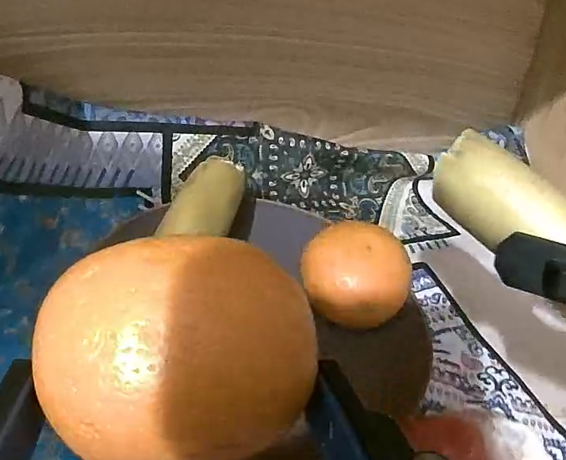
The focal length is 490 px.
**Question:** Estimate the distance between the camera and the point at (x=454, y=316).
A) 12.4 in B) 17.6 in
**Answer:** A)

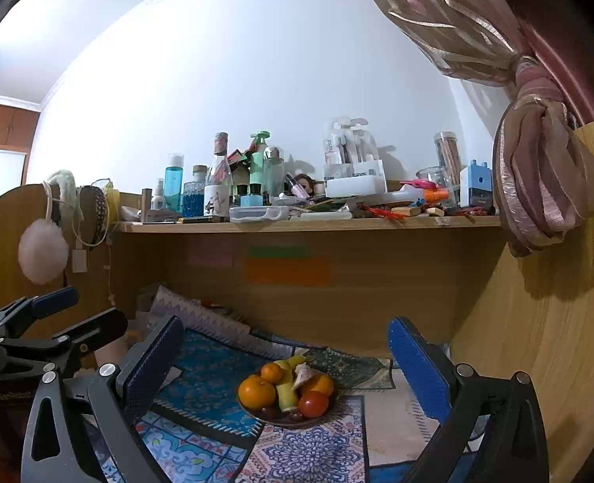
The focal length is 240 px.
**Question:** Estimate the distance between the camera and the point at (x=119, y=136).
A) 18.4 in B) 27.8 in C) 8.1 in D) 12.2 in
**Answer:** B)

